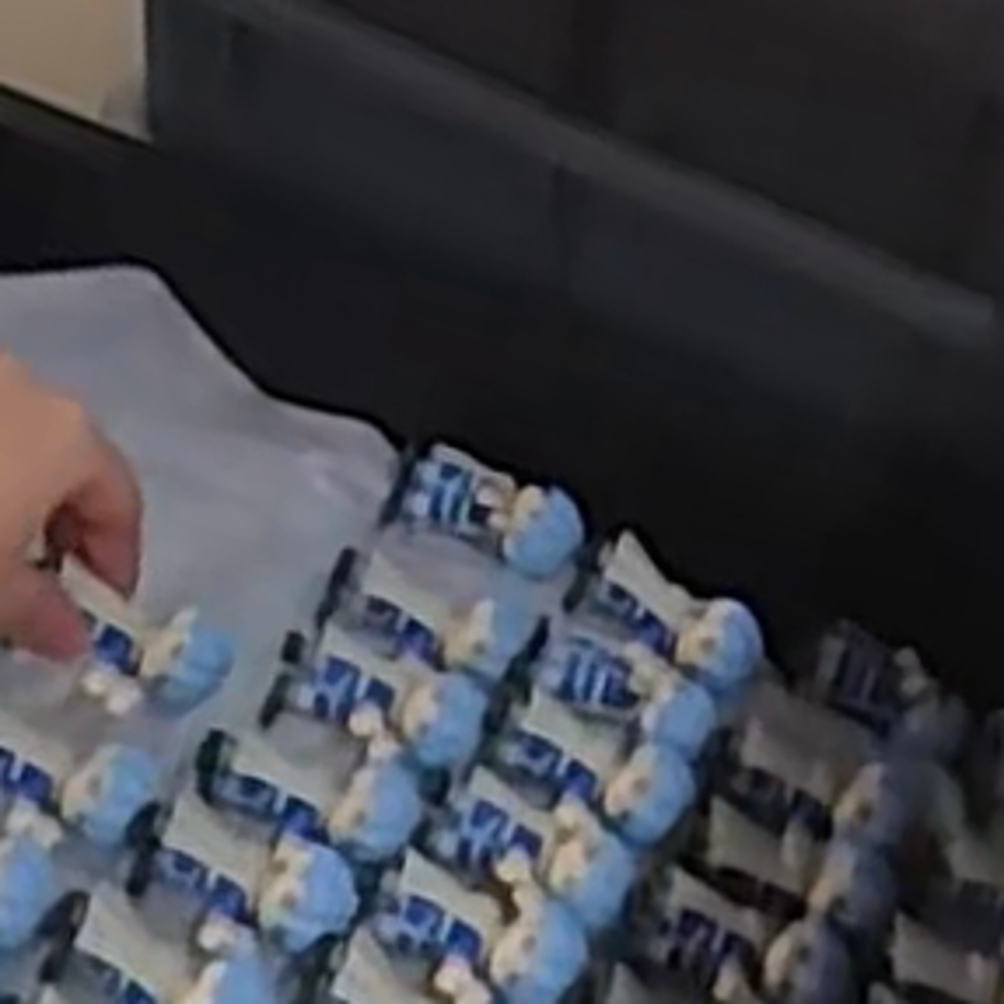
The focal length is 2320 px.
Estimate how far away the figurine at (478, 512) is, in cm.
75.3
